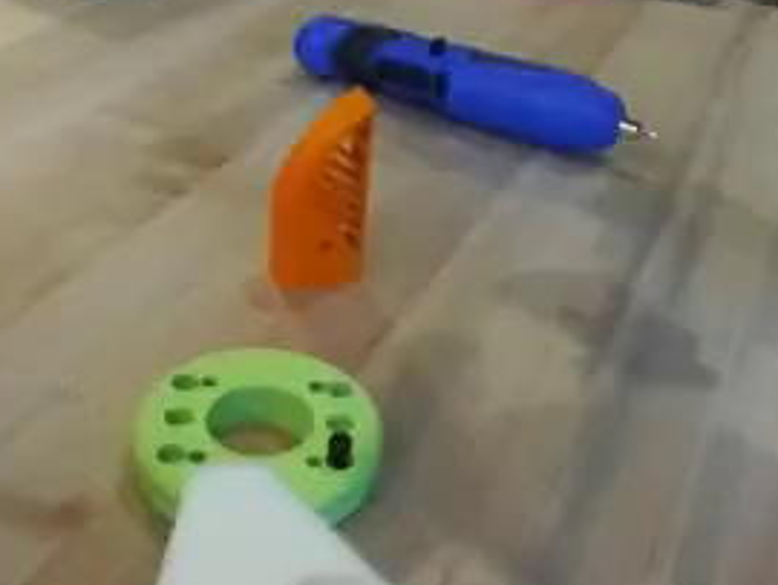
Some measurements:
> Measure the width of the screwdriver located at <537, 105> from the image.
4.2 cm
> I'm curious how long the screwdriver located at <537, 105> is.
22.6 cm
